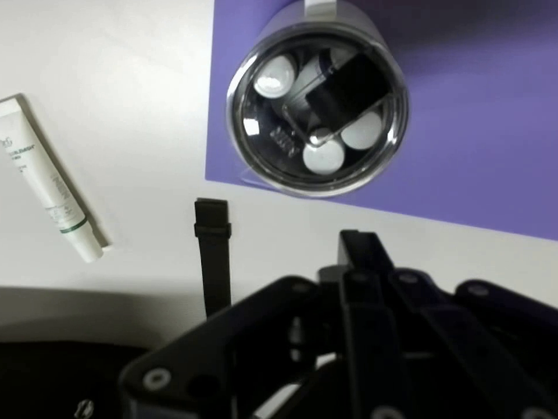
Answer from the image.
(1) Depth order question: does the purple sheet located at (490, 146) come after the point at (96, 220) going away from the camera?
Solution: No.
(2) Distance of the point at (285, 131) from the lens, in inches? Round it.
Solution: 8 in.
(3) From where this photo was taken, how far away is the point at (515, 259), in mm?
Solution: 354 mm.
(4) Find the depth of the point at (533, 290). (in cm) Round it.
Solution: 37 cm.
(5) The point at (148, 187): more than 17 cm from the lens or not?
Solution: Yes.
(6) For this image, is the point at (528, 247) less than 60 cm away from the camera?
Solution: Yes.
